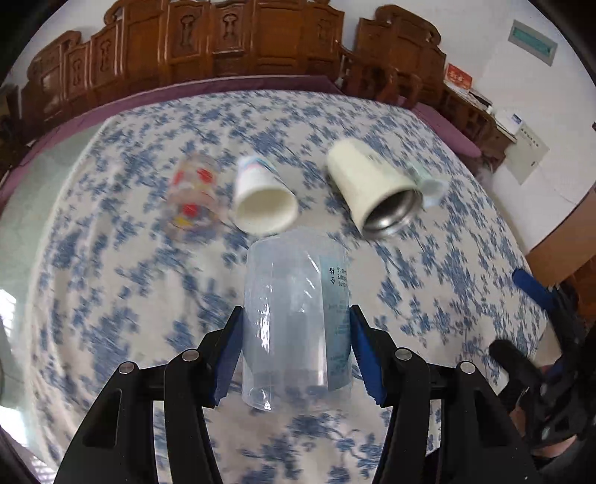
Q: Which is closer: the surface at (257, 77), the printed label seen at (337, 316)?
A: The printed label seen at (337, 316)
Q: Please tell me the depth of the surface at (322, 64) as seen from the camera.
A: 91.3 cm
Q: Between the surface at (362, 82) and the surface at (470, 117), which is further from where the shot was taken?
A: The surface at (470, 117)
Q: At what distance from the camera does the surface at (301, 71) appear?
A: 93.0 cm
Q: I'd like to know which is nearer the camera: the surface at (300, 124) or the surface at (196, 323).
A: The surface at (196, 323)
